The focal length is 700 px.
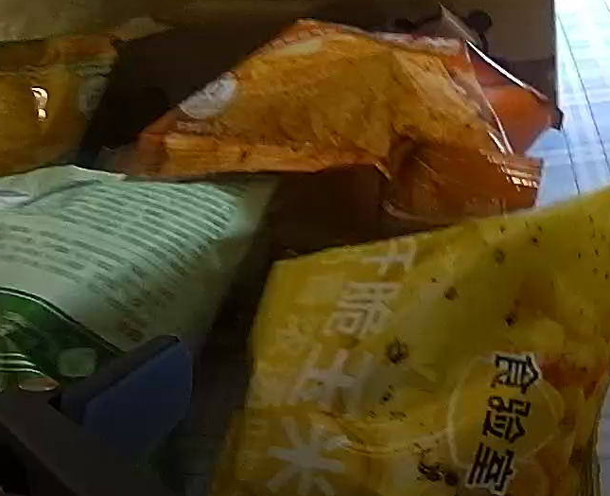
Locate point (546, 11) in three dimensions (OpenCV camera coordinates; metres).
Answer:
(0.106, -0.105, 0.292)

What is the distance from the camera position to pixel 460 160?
0.198 meters

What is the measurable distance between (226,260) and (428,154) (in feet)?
0.216

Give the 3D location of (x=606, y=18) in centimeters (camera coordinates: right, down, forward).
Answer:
(18.9, -14.4, 40.5)

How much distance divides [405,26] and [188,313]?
172 millimetres

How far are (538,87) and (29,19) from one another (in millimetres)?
253

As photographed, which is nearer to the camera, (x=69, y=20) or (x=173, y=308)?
(x=173, y=308)

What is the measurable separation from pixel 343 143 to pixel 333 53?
3.2cm

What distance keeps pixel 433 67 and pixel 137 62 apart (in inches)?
6.68

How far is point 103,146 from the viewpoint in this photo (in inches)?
12.78

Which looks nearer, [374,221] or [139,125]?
[374,221]

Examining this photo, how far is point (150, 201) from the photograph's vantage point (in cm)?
20.3

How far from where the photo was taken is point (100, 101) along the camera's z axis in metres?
0.314

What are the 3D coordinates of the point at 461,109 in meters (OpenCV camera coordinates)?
(0.045, -0.040, 0.202)

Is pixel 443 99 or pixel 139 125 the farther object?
pixel 139 125

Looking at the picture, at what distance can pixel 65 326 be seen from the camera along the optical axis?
0.581 feet

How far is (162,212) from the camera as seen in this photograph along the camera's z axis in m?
0.201

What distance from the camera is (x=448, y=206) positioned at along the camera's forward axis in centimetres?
19.9

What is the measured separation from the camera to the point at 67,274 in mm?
182

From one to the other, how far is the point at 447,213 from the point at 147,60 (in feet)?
0.626

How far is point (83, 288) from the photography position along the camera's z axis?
0.593ft
